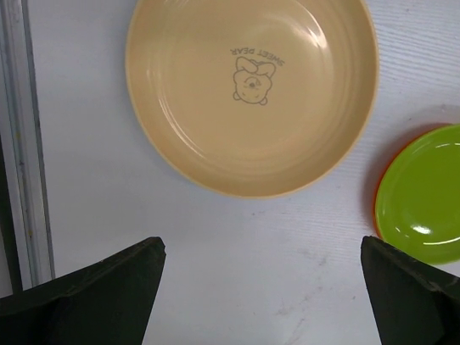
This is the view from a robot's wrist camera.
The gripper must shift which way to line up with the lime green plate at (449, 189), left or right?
Right.

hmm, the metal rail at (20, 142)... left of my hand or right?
Left.

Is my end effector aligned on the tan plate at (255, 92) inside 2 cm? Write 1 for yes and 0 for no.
0

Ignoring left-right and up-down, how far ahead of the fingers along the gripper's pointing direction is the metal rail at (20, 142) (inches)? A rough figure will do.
Approximately 6 in.

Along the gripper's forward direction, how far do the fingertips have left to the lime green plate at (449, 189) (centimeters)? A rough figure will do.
Approximately 14 cm.

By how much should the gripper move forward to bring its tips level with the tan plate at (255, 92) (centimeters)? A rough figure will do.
Approximately 17 cm.

